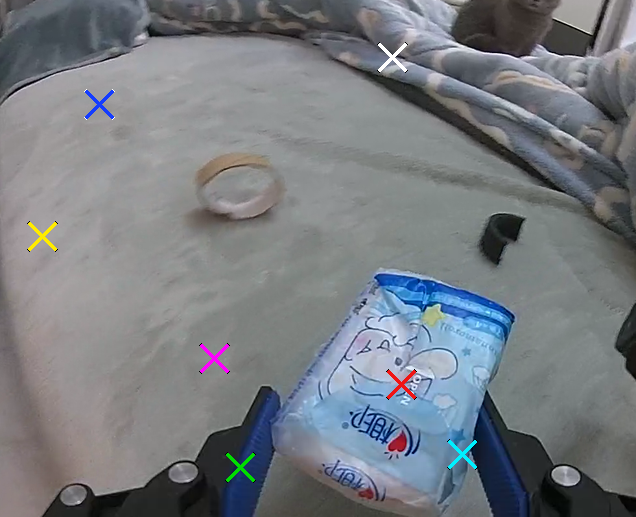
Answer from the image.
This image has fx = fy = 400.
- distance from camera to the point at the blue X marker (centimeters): 45.1
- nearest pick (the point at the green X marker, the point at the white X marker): point at the green X marker
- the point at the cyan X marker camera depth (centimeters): 9.4
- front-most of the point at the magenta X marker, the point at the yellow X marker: point at the magenta X marker
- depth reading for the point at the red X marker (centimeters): 10.7
